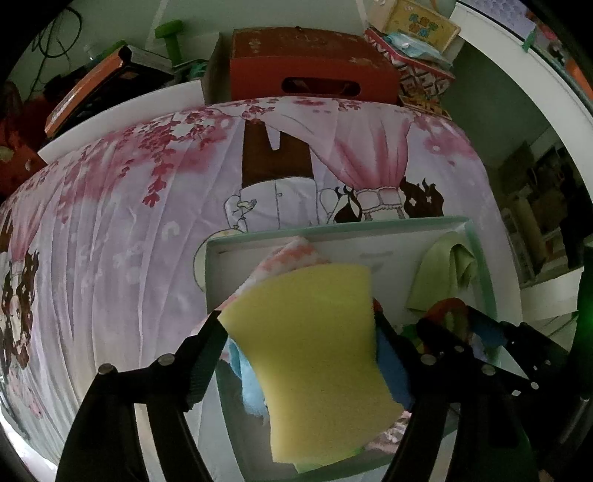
Point x=243, y=94 has a depth from the camera of 31.4 cm.
Seen from the camera, point x=360, y=318 lies at a depth of 10.1 cm.
The distance from the camera to point x=326, y=162 is 25.0 cm.
Going straight from point x=360, y=318 to point x=326, y=162 covers 20.3 cm.
